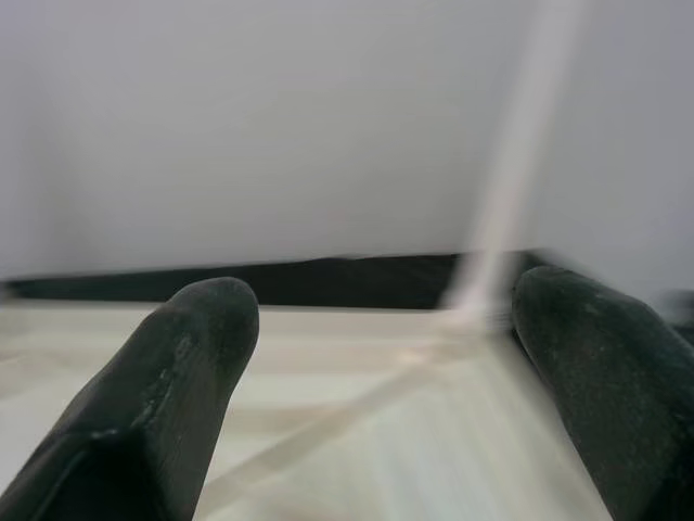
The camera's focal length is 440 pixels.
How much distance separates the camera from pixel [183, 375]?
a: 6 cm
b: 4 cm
a
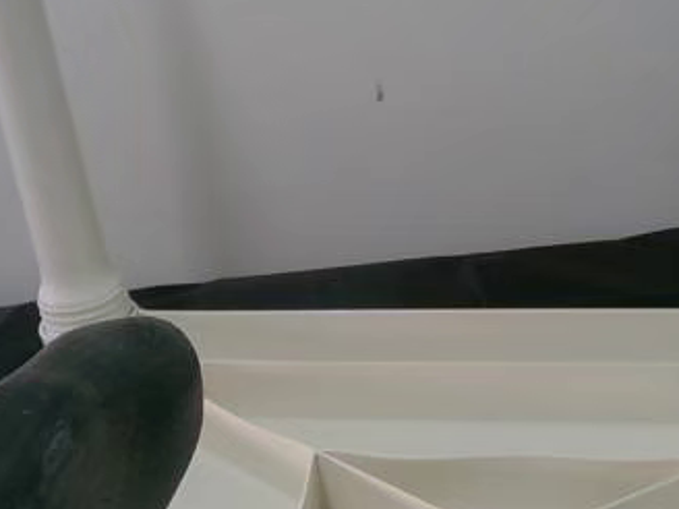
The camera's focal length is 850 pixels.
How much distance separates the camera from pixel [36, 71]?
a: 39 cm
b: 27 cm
a
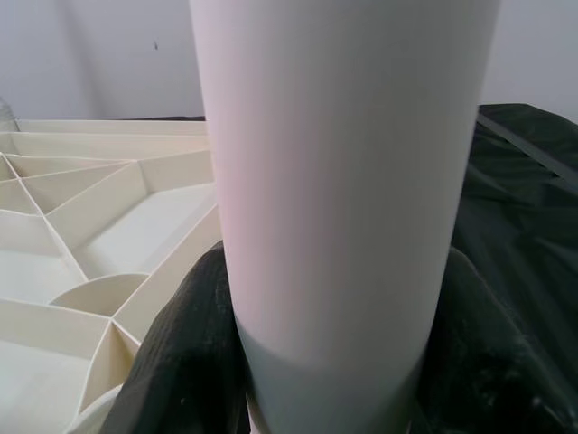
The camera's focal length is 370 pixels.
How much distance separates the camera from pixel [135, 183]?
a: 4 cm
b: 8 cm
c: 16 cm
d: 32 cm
d
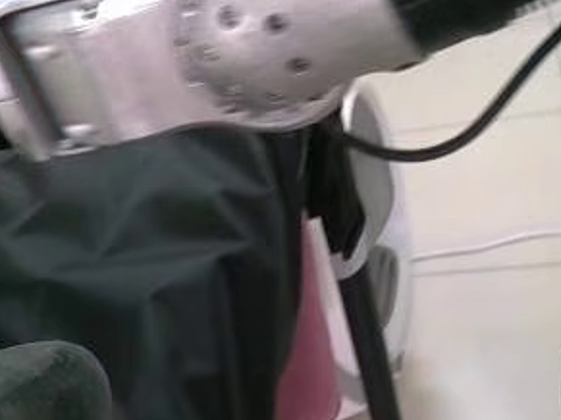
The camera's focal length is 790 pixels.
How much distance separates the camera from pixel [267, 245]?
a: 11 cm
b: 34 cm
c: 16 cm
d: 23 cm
b
